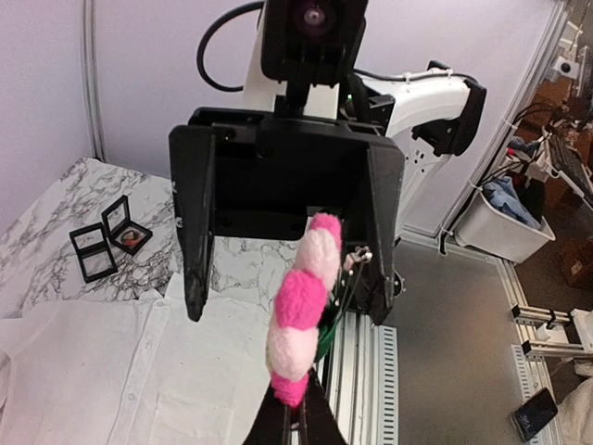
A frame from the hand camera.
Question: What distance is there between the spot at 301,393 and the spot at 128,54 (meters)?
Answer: 0.820

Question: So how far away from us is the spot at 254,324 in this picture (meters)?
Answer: 0.517

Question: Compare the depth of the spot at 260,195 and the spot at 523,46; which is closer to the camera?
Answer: spot at 260,195

